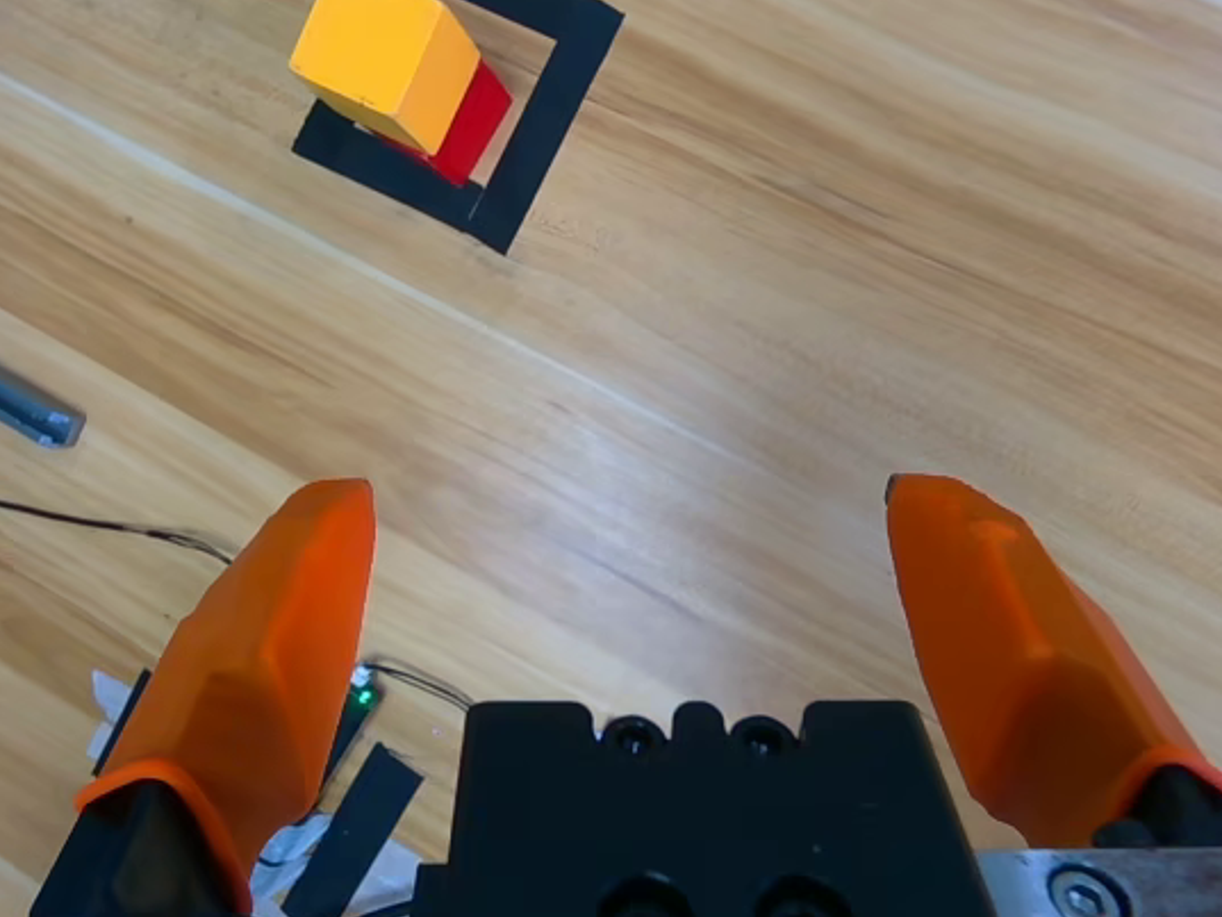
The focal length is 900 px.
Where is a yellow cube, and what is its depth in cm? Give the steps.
Pixel: (385, 53)
Edges: (309, 19), (466, 92)
Size in pixels = √((466 - 309)² + (92 - 19)²) = 173 px
Real size ≈ 5.3 cm
Depth = focal length × real size / size in pixels = 900 × 5.3 / 173 = 27.6 cm
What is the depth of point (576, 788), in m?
0.076
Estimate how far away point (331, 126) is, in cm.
36.1
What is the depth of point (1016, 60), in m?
0.316
